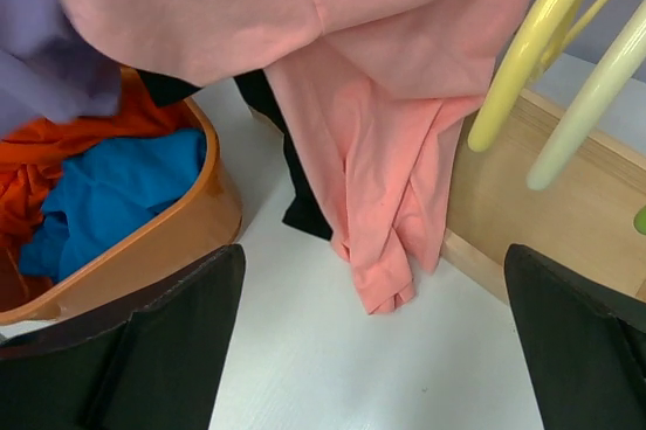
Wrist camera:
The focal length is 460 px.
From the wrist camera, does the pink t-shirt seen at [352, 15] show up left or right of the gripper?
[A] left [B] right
A

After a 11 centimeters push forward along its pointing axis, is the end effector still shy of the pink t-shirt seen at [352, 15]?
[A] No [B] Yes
B

